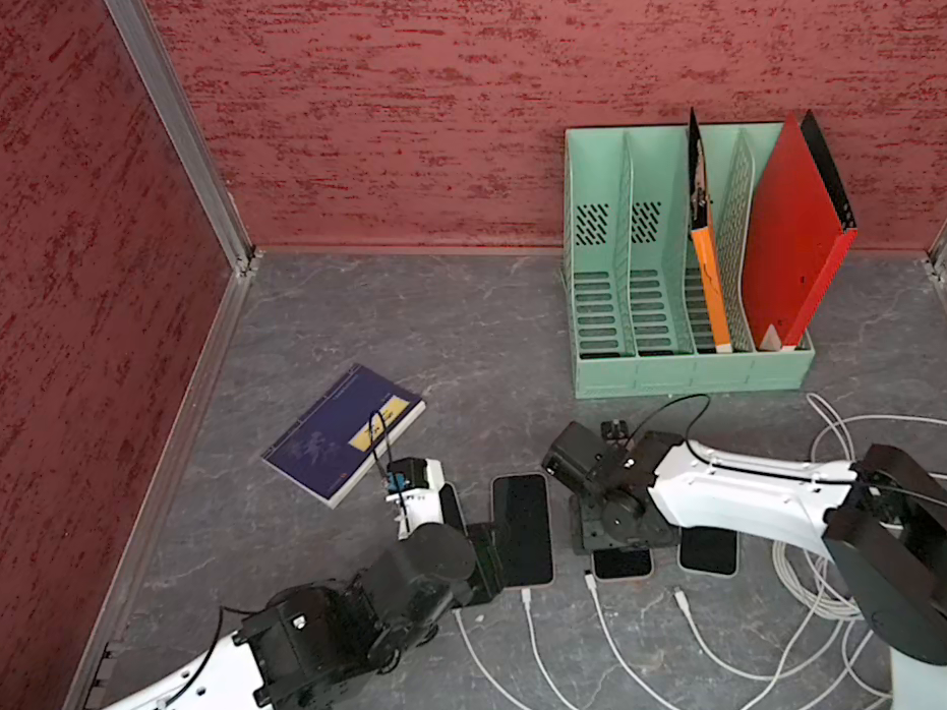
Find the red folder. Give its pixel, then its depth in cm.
(789, 231), 99.9 cm
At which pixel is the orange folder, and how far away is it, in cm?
(698, 180), 89.9 cm
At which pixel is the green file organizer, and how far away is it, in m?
(639, 312), 1.154 m
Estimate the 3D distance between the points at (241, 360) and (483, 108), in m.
0.516
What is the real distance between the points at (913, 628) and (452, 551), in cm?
33.7
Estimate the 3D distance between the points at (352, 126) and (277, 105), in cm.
10.7
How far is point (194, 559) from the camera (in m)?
0.899
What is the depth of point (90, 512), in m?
0.884
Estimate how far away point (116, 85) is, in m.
0.931
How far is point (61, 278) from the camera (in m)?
0.828
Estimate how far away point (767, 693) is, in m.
0.792
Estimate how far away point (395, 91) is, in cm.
103.2
